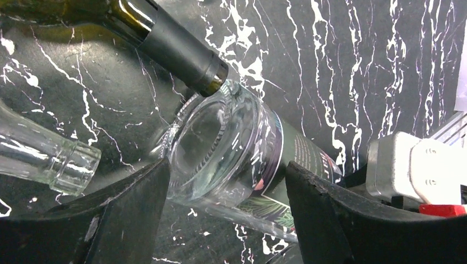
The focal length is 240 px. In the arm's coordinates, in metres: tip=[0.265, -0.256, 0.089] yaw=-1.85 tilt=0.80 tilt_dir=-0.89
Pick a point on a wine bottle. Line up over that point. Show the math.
Wine bottle: at (136, 19)
Spot straight below the gripper: (225, 162)
Gap right in the picture ≈ -0.042 m
Gap up in the picture ≈ 0.082 m
Picture right, in the arm's axes = (cos(yaw), sin(yaw)) = (cos(-1.85), sin(-1.85)) = (-0.276, -0.961)
Picture up, in the arm's axes = (-sin(yaw), cos(yaw)) = (0.961, -0.276)
Move = gap right * picture right + gap up * picture up = -0.042 * (-0.276, -0.961) + 0.082 * (0.961, -0.276) = (0.090, 0.018) m
New position = tip + move = (0.265, -0.256) + (0.090, 0.018) = (0.355, -0.238) m
Distance to move = sqrt(0.090^2 + 0.018^2) = 0.092 m
Lined up before the move (within 0.02 m)? 0.092 >= 0.02, so no
